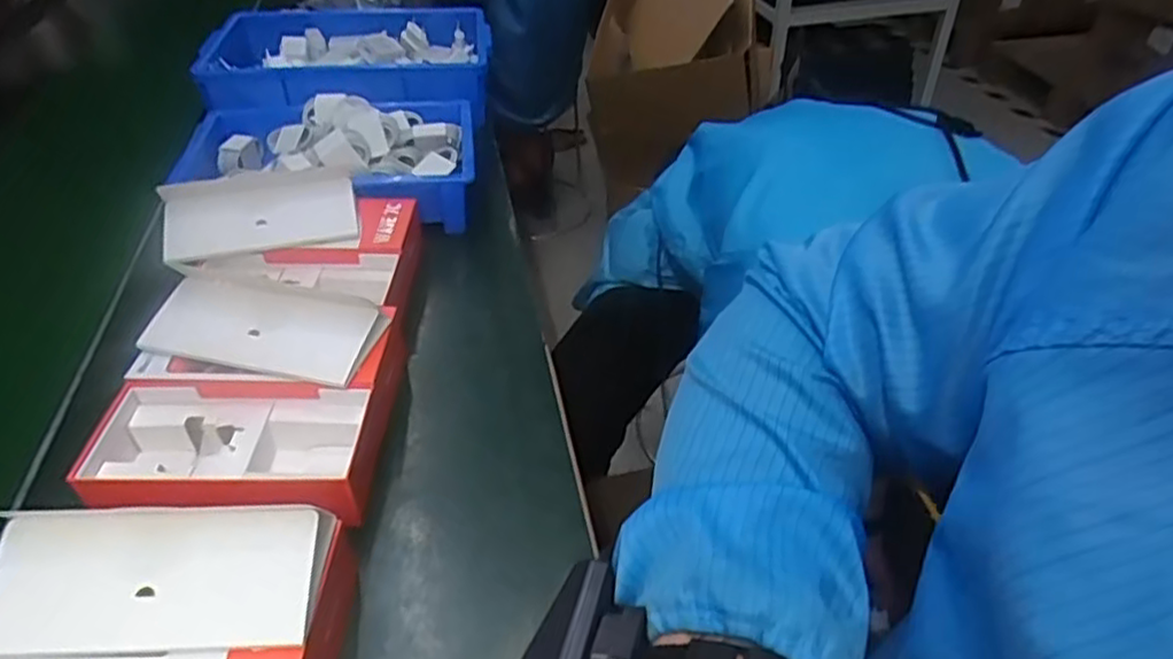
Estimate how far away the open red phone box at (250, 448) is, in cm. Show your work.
Opposite edges: (89, 438), (377, 461)
Real size: about 20.7 cm
Size in pixels = sqrt((377 - 89)^2 + (461 - 438)^2) = 289 px
Focal length: about 730 px
Depth = focal length * real size / size in pixels = 730 * 20.7 / 289 = 52.3 cm
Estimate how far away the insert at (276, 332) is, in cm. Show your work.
Opposite edges: (157, 311), (369, 348)
Real size: about 16.6 cm
Size in pixels = sqrt((369 - 157)^2 + (348 - 311)^2) = 215 px
Depth = focal length * real size / size in pixels = 730 * 16.6 / 215 = 56.4 cm
